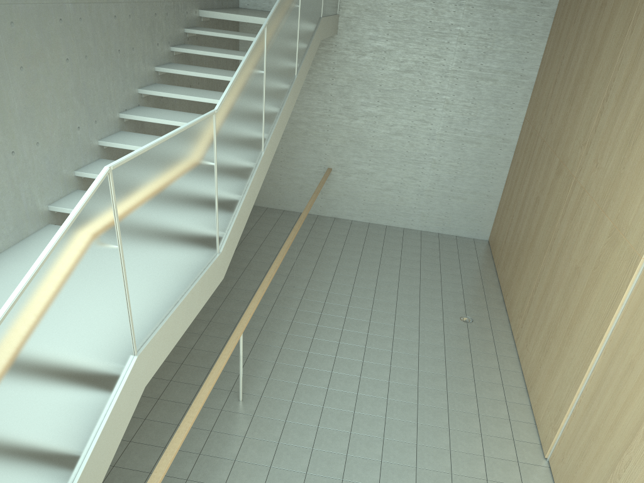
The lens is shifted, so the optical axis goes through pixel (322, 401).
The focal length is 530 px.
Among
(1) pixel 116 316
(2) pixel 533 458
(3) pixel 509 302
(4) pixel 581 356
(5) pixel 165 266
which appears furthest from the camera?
(3) pixel 509 302

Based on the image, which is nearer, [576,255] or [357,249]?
[576,255]

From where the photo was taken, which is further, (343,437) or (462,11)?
(462,11)

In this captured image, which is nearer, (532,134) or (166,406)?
(166,406)

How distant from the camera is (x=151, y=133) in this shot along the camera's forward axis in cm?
610

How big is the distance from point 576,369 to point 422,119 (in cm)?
597

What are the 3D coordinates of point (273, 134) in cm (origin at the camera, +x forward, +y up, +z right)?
(528, 264, -48)

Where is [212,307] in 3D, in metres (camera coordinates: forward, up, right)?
(6.87, 1.21, -1.41)

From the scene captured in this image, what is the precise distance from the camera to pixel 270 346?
20.6ft

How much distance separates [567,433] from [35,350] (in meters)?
4.30

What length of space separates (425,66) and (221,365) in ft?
22.3

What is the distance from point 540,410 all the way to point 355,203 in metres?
5.90

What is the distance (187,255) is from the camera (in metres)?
3.56

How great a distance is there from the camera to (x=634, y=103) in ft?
14.8

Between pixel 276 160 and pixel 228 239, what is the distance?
595 cm

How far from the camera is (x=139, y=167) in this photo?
2697 millimetres

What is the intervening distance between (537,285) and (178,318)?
456 cm

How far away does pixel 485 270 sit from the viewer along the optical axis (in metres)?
8.68

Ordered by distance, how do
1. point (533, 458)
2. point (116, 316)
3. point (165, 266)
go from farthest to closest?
point (533, 458) → point (165, 266) → point (116, 316)

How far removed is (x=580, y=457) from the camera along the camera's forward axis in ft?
14.6

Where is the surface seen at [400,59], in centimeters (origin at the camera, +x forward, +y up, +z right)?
(835, 535, 123)

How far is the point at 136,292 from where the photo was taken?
290 centimetres

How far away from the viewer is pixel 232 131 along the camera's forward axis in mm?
4063
